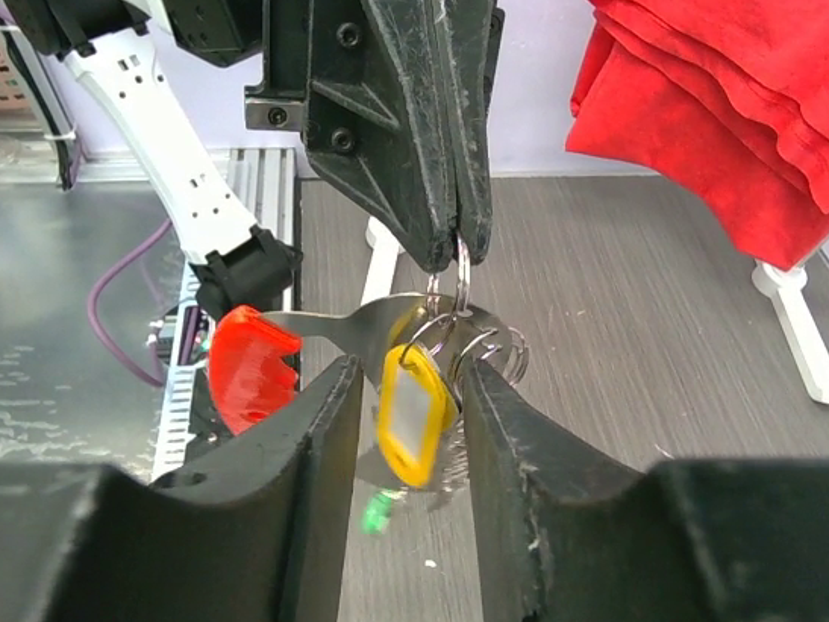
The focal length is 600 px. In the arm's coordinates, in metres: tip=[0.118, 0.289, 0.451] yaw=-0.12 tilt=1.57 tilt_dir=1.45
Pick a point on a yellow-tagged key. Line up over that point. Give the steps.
Yellow-tagged key: pixel (419, 405)
Where the gripper would land: (410, 369)
Gap right in the picture ≈ 0.003 m
Gap up in the picture ≈ -0.009 m
Picture right, in the arm's axes = (cos(yaw), sin(yaw)) = (cos(-0.12), sin(-0.12)) = (0.993, -0.120)
Picture up, in the arm's axes = (-sin(yaw), cos(yaw)) = (0.120, 0.993)
Move = gap right * picture right + gap up * picture up = 0.003 * (0.993, -0.120) + (-0.009) * (0.120, 0.993) = (0.002, -0.009) m
New position = tip + move = (0.118, 0.289) + (0.002, -0.009) = (0.120, 0.280) m
Length of the move = sqrt(0.002^2 + (-0.009)^2) = 0.009 m
Lined up before the move (within 0.02 m)? 0.009 < 0.02, so yes
